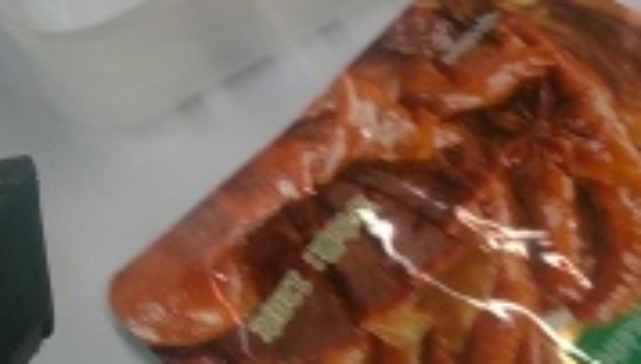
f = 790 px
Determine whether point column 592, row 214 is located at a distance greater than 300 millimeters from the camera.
no
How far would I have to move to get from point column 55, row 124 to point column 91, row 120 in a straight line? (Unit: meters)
Estimated: 0.012 meters.
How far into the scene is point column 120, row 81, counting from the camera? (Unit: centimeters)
Estimated at 20.7 centimeters.
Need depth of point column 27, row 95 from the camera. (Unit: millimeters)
It's 247 millimeters away.
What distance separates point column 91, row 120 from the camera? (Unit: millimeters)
Its depth is about 237 millimeters.
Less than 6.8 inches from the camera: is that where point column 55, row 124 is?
no
